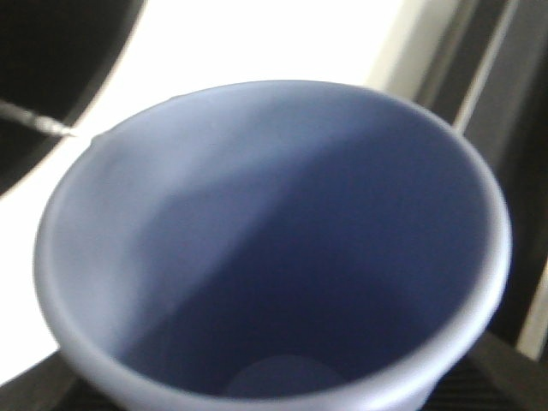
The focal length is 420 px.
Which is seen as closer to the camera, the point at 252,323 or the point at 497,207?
the point at 497,207

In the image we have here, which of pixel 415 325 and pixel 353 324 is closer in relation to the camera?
pixel 415 325

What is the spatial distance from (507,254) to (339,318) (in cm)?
8.2

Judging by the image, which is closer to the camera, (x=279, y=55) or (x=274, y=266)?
(x=274, y=266)

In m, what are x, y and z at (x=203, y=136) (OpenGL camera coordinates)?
(-0.020, 0.016, -0.115)

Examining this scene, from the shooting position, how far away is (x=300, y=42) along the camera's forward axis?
0.38 metres

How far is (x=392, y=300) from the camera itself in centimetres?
12.0

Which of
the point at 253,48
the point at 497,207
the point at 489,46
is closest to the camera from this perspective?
the point at 497,207

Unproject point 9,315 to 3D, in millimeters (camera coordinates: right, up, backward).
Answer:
(-210, -93, -332)

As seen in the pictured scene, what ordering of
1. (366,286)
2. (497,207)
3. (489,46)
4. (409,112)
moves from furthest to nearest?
1. (489,46)
2. (366,286)
3. (409,112)
4. (497,207)

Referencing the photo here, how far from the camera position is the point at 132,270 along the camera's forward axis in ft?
0.34

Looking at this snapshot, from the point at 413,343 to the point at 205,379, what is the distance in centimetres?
7.6

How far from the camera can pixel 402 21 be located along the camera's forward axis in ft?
1.29

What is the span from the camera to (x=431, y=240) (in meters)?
0.10

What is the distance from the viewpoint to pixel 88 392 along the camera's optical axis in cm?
7.3

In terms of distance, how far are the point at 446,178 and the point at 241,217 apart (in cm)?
6.4

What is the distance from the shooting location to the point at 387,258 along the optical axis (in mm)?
121

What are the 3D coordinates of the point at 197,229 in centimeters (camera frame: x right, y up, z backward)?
(-2.4, -1.0, -12.7)

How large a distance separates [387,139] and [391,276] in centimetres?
3.9

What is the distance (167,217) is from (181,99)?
0.03 m

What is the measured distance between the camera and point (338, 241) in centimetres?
13.4

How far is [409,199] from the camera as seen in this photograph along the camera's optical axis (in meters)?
0.11

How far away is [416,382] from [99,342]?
0.06 meters
